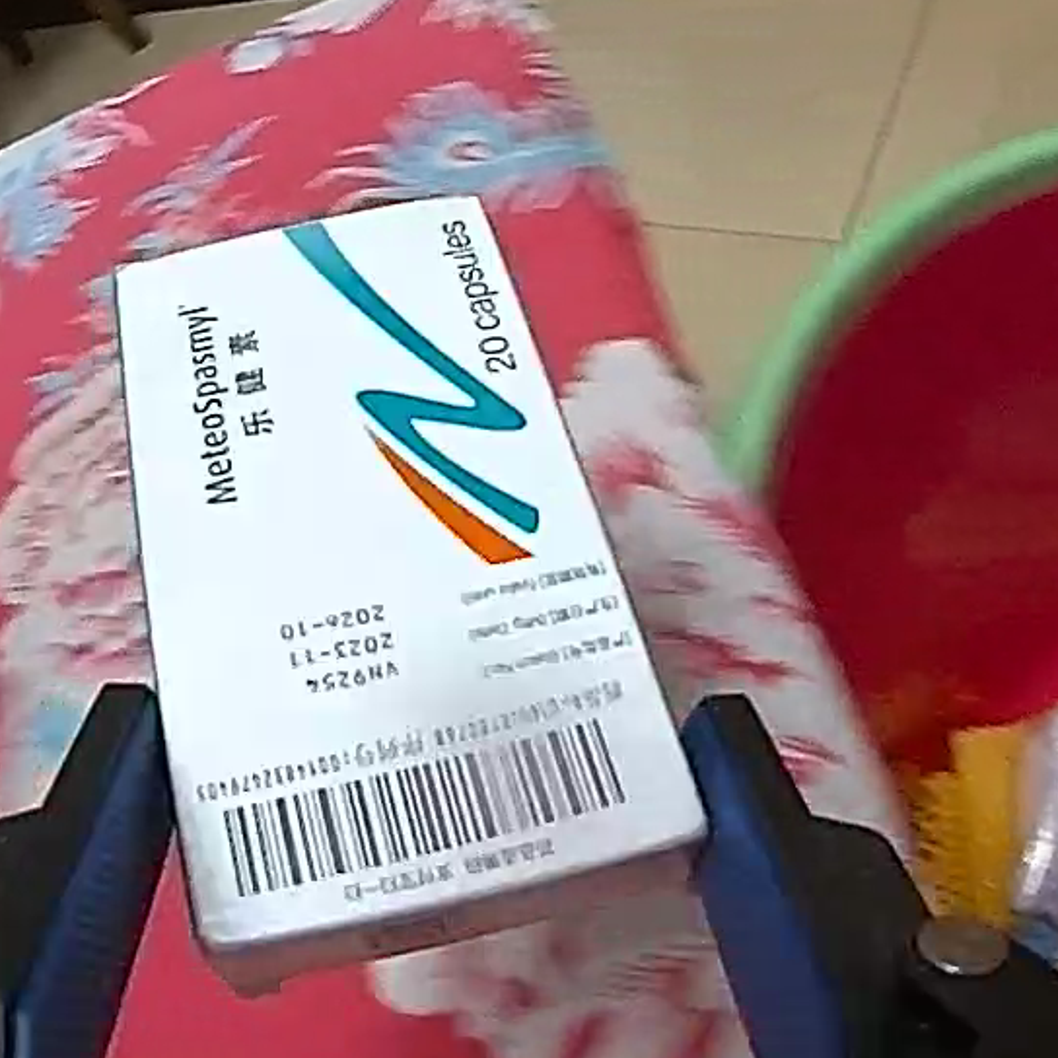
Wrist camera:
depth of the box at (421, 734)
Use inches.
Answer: Estimated at 4.4 inches.
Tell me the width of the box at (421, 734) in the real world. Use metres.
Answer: 0.048 metres
